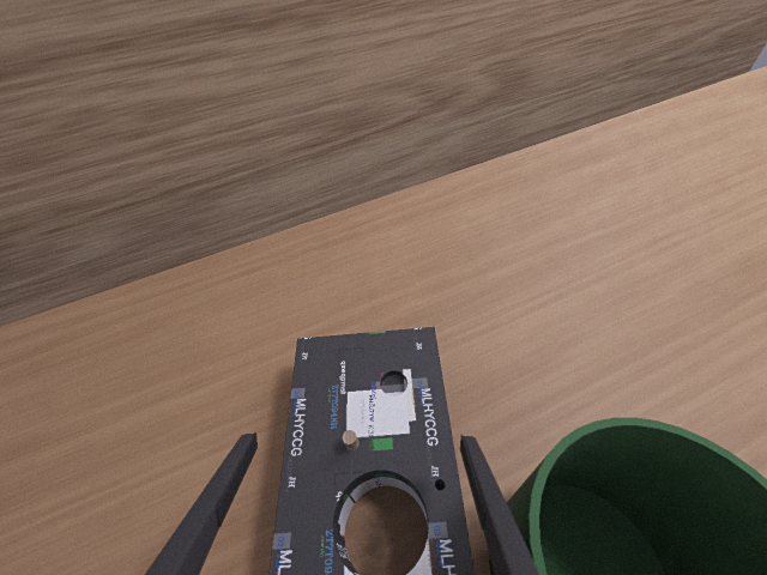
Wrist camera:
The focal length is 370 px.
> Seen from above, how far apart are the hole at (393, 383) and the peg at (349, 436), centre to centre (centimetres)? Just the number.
4.1
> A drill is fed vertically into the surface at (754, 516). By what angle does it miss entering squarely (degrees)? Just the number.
90
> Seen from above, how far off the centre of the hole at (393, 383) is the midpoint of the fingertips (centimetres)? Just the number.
4.8
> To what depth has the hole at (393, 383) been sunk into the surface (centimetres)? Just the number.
0.6
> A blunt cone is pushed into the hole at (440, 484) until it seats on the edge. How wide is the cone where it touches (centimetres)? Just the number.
0.5
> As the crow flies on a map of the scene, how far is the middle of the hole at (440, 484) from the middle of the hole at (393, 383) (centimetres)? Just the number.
5.9
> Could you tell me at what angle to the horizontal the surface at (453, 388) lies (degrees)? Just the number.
0
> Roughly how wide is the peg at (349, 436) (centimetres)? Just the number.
0.7
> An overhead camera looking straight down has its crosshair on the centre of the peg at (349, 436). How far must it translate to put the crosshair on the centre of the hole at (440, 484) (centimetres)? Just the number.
5.0
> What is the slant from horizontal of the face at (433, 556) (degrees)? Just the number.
0
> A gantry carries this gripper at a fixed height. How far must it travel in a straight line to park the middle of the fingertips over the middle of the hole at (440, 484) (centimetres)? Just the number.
3.7
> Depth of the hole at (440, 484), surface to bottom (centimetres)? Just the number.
0.8
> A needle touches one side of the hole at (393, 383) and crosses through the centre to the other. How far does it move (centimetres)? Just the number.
1.7
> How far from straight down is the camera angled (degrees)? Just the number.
40
